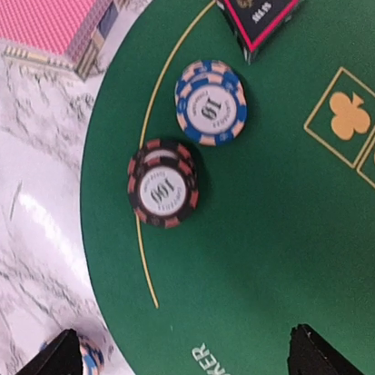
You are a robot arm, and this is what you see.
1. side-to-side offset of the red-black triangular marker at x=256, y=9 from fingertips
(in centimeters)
Roughly 4.8 cm to the right.
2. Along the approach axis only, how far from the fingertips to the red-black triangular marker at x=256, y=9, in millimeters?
151 mm in the pointing direction.
